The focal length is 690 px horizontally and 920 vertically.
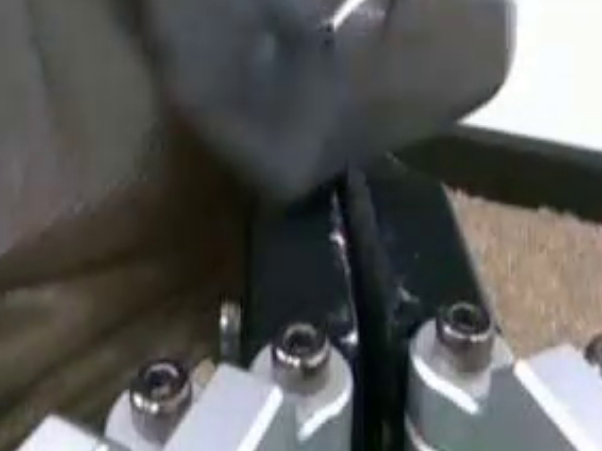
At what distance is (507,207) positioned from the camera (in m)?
0.547

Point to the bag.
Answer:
(322, 1)

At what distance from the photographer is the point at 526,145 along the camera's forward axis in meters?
0.514

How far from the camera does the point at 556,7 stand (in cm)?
43.9

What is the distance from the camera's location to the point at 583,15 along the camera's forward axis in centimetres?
44.0

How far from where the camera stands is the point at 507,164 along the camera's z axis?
0.527 meters
